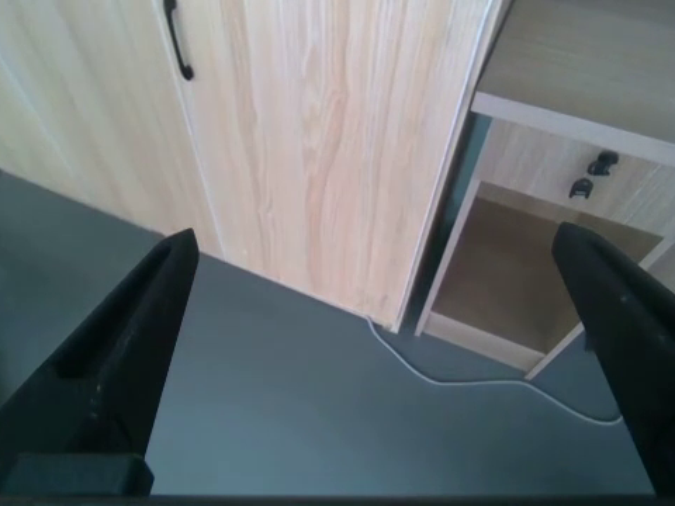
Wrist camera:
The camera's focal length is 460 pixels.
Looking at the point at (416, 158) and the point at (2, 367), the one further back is the point at (2, 367).
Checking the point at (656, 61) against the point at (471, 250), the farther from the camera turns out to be the point at (471, 250).
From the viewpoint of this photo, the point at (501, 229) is 116 centimetres away.
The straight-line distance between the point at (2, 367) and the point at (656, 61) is 138 centimetres.
